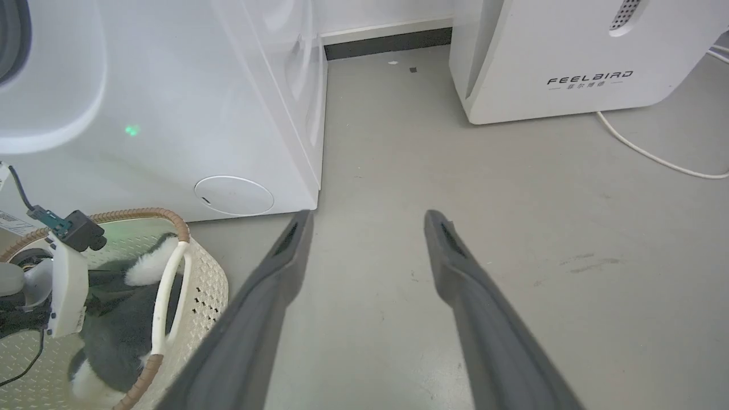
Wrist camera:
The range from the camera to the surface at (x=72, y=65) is 10 inches.
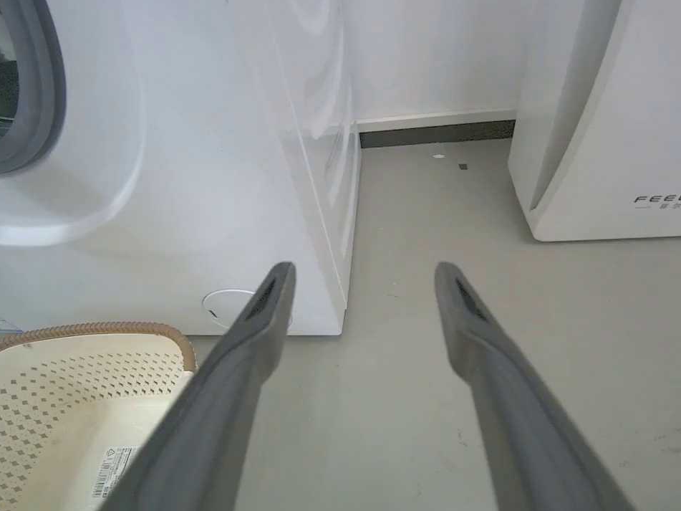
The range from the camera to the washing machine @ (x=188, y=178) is 12 inches.
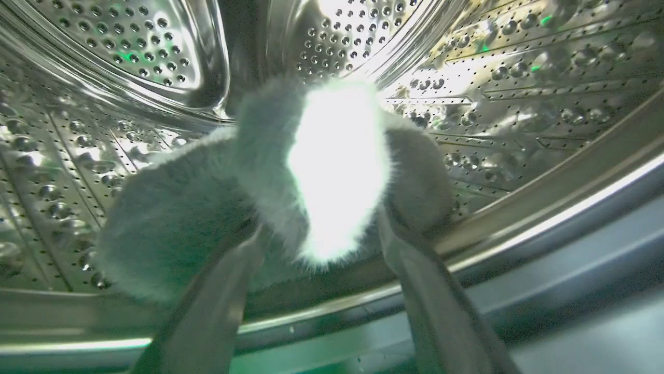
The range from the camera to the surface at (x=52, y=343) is 3 inches.
